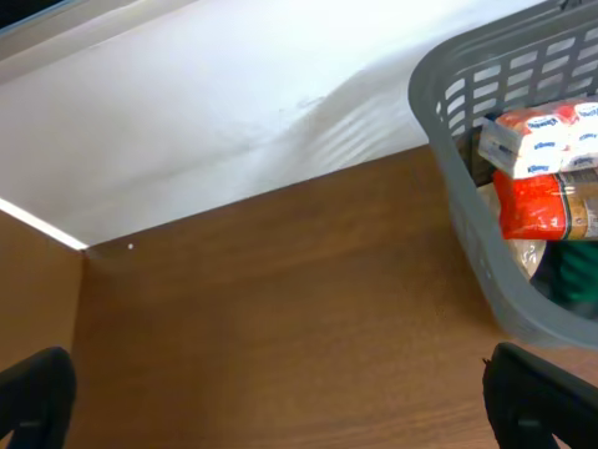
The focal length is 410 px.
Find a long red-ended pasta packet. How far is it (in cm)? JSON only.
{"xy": [558, 206], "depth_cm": 41.8}
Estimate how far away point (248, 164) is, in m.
0.658
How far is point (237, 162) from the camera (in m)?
0.652
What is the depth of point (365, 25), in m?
0.468
